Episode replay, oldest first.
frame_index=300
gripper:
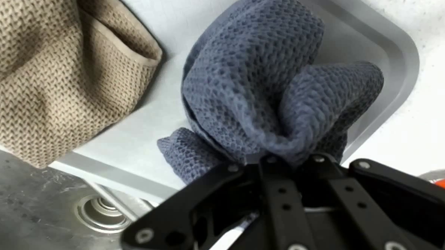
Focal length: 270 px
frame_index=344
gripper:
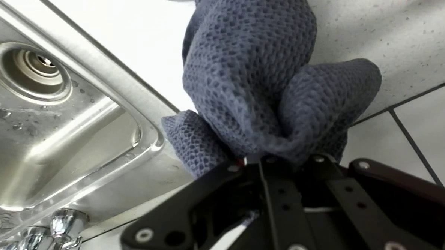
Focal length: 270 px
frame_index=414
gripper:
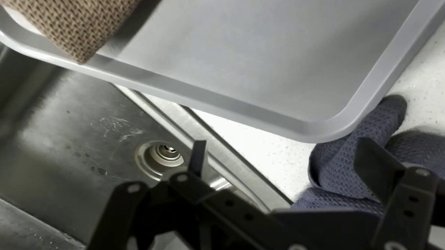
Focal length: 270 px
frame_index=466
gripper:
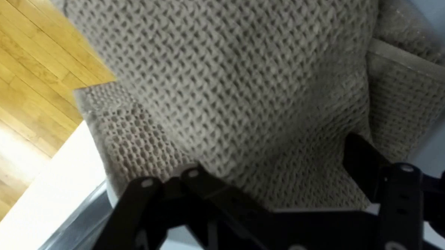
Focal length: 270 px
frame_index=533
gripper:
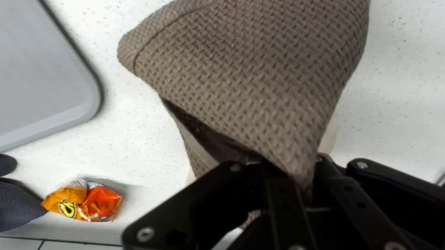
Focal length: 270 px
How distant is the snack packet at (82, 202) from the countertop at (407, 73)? About 513 mm.
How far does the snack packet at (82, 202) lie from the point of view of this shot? Its depth is about 443 mm.
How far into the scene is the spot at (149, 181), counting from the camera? Looks like 480 mm.
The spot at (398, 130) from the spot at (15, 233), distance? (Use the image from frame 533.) Roughly 732 mm in a straight line.
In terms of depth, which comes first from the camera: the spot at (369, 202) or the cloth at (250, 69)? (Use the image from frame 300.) The nearer one is the spot at (369, 202).
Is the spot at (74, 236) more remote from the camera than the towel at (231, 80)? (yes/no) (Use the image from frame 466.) Yes
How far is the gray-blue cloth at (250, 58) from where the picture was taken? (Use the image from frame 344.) Maybe 128 mm.
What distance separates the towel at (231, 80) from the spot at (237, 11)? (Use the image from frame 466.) Looks like 27 mm.
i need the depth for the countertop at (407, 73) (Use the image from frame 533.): Approximately 356 mm.
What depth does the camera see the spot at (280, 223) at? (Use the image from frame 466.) Looks like 82 mm.
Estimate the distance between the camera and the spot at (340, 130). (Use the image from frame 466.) The spot at (340, 130) sits about 148 mm away.
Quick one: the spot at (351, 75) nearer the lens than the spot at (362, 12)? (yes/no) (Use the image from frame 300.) Yes
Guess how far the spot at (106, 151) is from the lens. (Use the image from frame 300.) Its depth is about 324 mm.
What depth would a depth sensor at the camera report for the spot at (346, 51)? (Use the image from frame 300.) 258 mm.
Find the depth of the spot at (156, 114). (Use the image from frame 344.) Maybe 315 mm.
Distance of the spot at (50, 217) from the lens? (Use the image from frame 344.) About 483 mm.
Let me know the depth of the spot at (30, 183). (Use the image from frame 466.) Close to 1285 mm.
